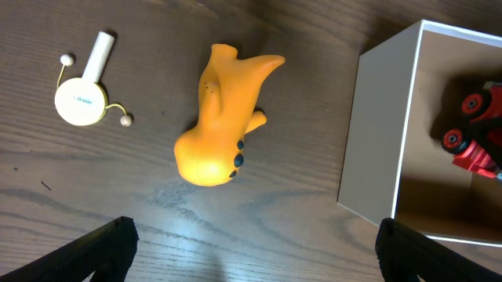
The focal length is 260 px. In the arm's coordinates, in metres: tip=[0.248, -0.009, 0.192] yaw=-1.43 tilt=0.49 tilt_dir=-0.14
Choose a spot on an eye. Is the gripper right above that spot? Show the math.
Eye: pixel (239, 159)
Where the gripper would land: (229, 178)
Offset right in the image ≈ 0.009 m
Offset up in the image ≈ 0.019 m
Image right, in the arm's axes = (cos(yaw), sin(yaw)) = (cos(-1.43), sin(-1.43)) = (0.140, -0.990)
Image up, in the arm's axes = (-sin(yaw), cos(yaw)) = (0.990, 0.140)
Move = offset right × image right + offset up × image up = 0.009 × (0.140, -0.990) + 0.019 × (0.990, 0.140) = (0.020, -0.006) m
New position = tip + move = (0.248, -0.009) + (0.020, -0.006) = (0.268, -0.015) m
Length of the move = √(0.020² + (-0.006)²) = 0.021 m
Lined up (within 0.02 m)? 0.021 ≥ 0.02, so no
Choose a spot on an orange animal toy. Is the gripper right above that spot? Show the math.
Orange animal toy: pixel (209, 145)
Where the gripper would land: (229, 178)
Offset right in the image ≈ -0.019 m
Offset up in the image ≈ 0.032 m
Image right, in the arm's axes = (cos(yaw), sin(yaw)) = (cos(-1.43), sin(-1.43)) = (0.140, -0.990)
Image up, in the arm's axes = (-sin(yaw), cos(yaw)) = (0.990, 0.140)
Move = offset right × image right + offset up × image up = -0.019 × (0.140, -0.990) + 0.032 × (0.990, 0.140) = (0.029, 0.023) m
New position = tip + move = (0.248, -0.009) + (0.029, 0.023) = (0.277, 0.014) m
Length of the move = √(0.029² + 0.023²) = 0.037 m
Lined up (within 0.02 m)? 0.037 ≥ 0.02, so no
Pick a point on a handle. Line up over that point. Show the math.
Handle: pixel (102, 48)
Where the gripper would land: (229, 178)
Offset right in the image ≈ -0.133 m
Offset up in the image ≈ 0.134 m
Image right, in the arm's axes = (cos(yaw), sin(yaw)) = (cos(-1.43), sin(-1.43)) = (0.140, -0.990)
Image up, in the arm's axes = (-sin(yaw), cos(yaw)) = (0.990, 0.140)
Move = offset right × image right + offset up × image up = -0.133 × (0.140, -0.990) + 0.134 × (0.990, 0.140) = (0.114, 0.150) m
New position = tip + move = (0.248, -0.009) + (0.114, 0.150) = (0.362, 0.141) m
Length of the move = √(0.114² + 0.150²) = 0.188 m
Lined up already (within 0.02 m)? 0.188 ≥ 0.02, so no
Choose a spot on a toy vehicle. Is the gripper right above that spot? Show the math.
Toy vehicle: pixel (473, 142)
Where the gripper would land: (229, 178)
Offset right in the image ≈ 0.260 m
Offset up in the image ≈ 0.037 m
Image right, in the arm's axes = (cos(yaw), sin(yaw)) = (cos(-1.43), sin(-1.43)) = (0.140, -0.990)
Image up, in the arm's axes = (-sin(yaw), cos(yaw)) = (0.990, 0.140)
Move = offset right × image right + offset up × image up = 0.260 × (0.140, -0.990) + 0.037 × (0.990, 0.140) = (0.073, -0.252) m
New position = tip + move = (0.248, -0.009) + (0.073, -0.252) = (0.321, -0.261) m
Length of the move = √(0.073² + (-0.252)²) = 0.262 m
Lined up (within 0.02 m)? 0.262 ≥ 0.02, so no
